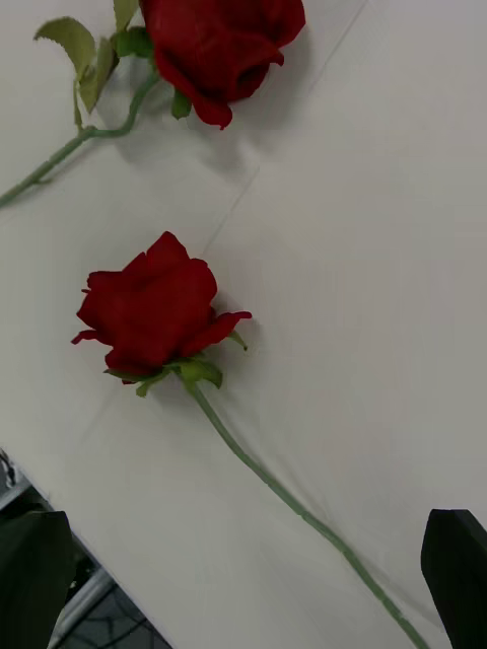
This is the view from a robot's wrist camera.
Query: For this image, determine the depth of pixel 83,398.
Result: Maybe 30.3 centimetres.
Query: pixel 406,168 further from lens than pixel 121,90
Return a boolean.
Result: false
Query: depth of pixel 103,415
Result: Its depth is about 29.7 centimetres.
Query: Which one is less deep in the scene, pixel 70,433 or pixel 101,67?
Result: pixel 101,67
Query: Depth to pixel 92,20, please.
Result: Depth: 25.3 centimetres.
